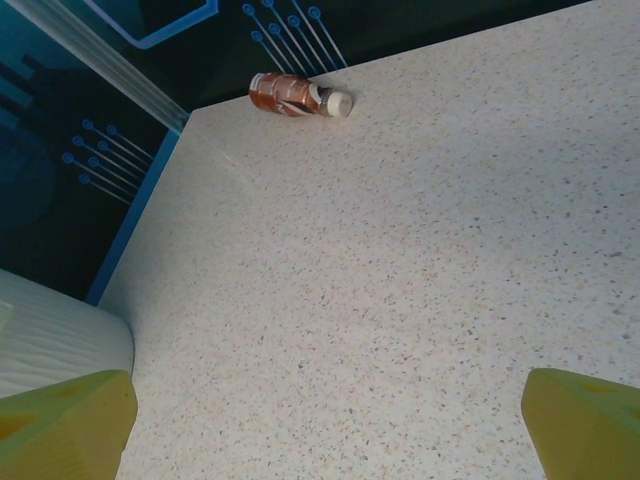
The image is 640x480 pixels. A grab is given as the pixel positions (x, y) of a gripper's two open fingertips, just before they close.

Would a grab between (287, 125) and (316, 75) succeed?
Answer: Yes

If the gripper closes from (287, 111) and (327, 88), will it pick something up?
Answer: No

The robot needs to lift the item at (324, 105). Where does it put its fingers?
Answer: [[273, 121], [312, 75]]

